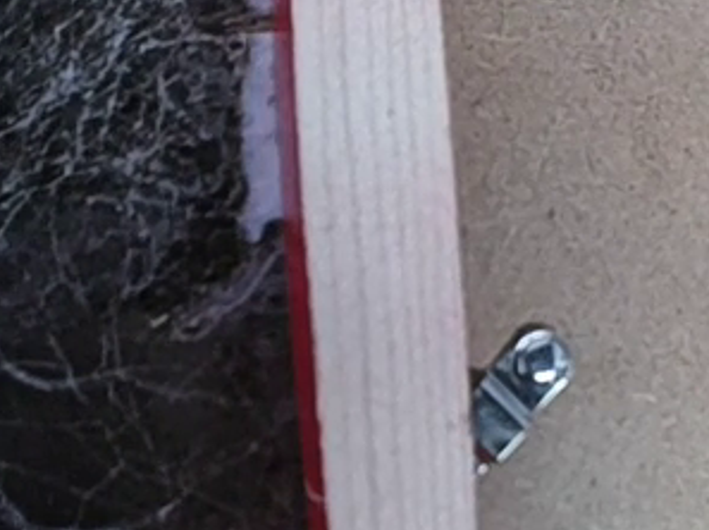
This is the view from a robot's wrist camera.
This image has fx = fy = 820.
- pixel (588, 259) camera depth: 9 centimeters
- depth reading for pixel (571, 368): 9 centimeters
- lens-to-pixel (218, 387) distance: 10 centimeters
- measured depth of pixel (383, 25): 8 centimeters
